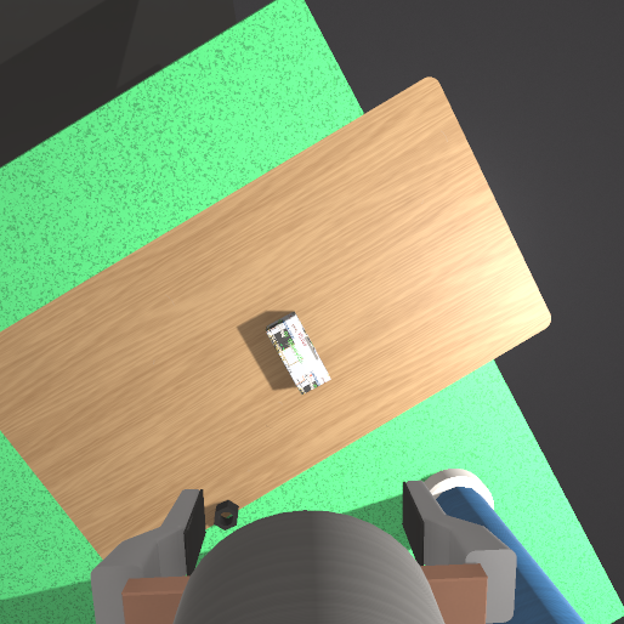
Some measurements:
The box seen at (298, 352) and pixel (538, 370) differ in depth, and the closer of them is the box seen at (298, 352).
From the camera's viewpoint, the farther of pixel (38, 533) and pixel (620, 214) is pixel (620, 214).
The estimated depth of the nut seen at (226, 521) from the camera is 0.466 meters.
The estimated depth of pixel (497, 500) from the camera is 0.502 meters.
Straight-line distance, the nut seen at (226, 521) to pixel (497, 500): 0.327 meters.
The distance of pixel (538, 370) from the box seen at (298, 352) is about 1.051 meters.
